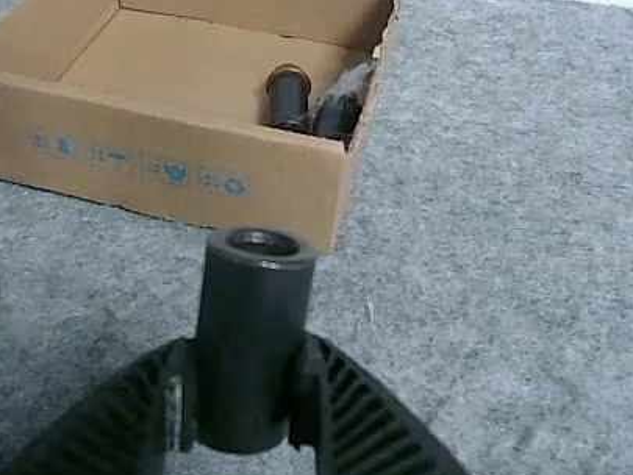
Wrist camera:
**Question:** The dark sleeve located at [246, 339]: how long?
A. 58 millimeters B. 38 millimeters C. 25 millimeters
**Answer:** B. 38 millimeters

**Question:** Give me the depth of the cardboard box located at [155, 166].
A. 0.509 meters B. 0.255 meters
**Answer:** B. 0.255 meters

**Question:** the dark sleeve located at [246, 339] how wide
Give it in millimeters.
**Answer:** 17 millimeters

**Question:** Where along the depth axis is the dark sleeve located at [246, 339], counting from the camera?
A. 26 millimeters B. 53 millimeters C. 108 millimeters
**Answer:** C. 108 millimeters

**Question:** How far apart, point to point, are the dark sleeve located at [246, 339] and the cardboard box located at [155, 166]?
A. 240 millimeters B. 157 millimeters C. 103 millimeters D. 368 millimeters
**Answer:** B. 157 millimeters

